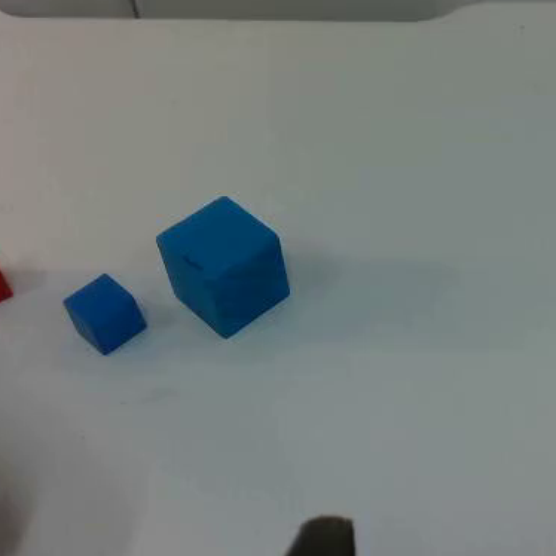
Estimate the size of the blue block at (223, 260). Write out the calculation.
Physical size ~ 6.7 cm
Endpoints: (191, 215), (261, 314)
Apparent size = sqrt((261 - 191)**2 + (314 - 215)**2) = 121 px
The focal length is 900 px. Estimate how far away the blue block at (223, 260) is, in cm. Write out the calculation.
Depth = focal length * physical size / apparent size = 900 * 6.7 / 121 = 49.8 cm
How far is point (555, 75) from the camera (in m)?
0.665
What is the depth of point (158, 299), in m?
0.537
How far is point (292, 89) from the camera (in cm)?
67.0
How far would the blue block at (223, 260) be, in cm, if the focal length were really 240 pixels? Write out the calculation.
Depth = focal length * physical size / apparent size = 240 * 6.7 / 121 = 13.3 cm
